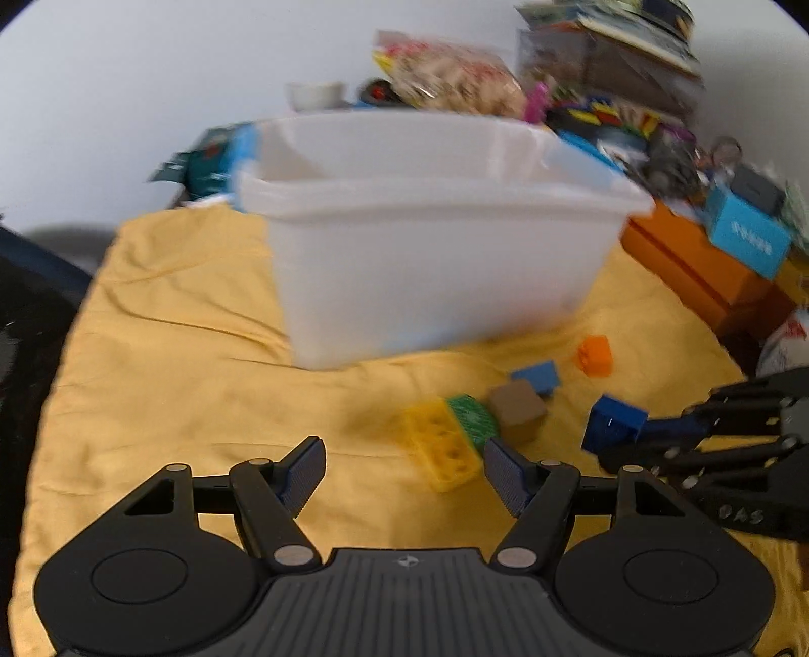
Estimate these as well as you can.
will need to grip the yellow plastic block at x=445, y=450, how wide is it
3.0 cm.
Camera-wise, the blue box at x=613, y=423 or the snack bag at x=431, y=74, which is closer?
The blue box.
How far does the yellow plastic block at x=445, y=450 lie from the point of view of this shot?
20.3 cm.
